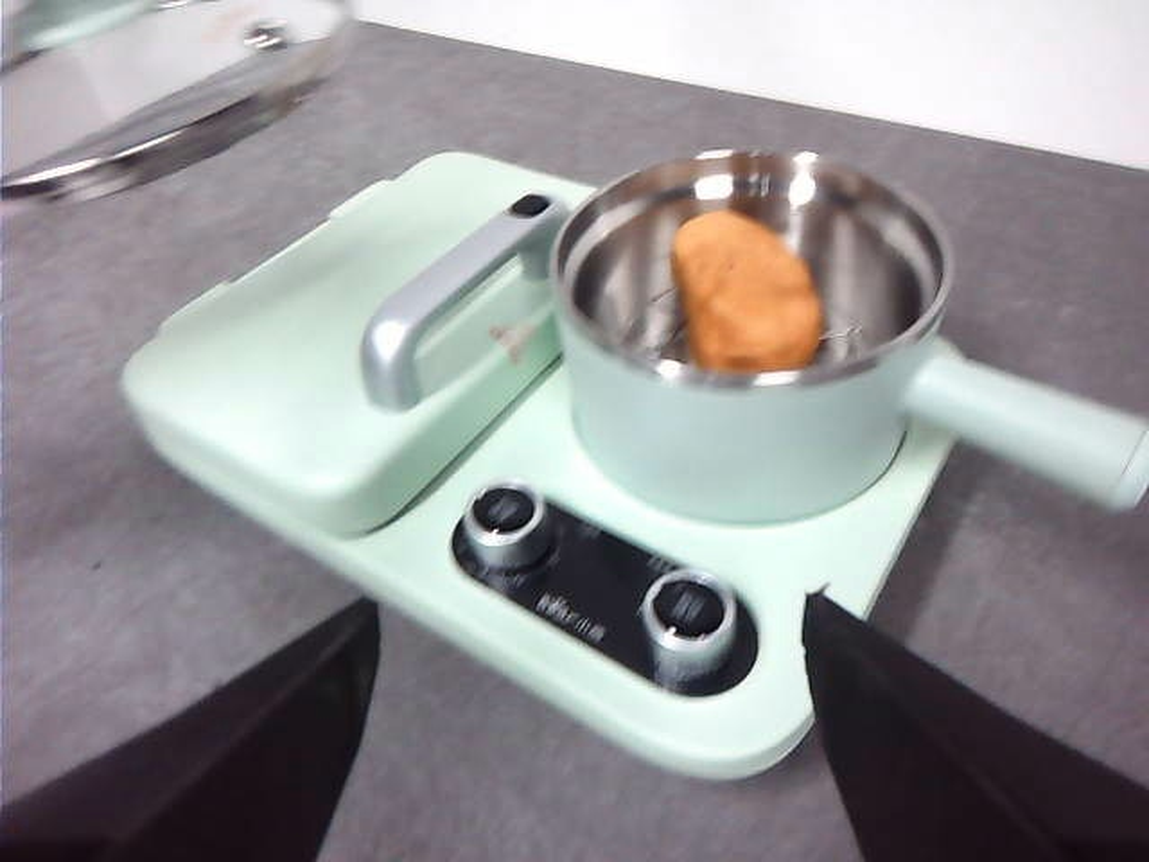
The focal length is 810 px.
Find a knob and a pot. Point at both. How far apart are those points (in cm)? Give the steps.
Knob: at (505, 519), depth: about 32.6 cm
Pot: at (708, 444), depth: about 30.3 cm
Offset across the image: about 8.4 cm
Depth offset = 32.6 - 30.3 = 2.3 cm
Total distance = sqrt(offset across the image^2 + depth offset^2) = sqrt(8.4^2 + 2.3^2) = 8.7 cm
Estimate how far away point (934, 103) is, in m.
0.66
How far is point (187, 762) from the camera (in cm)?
7.8
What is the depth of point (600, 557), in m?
0.33
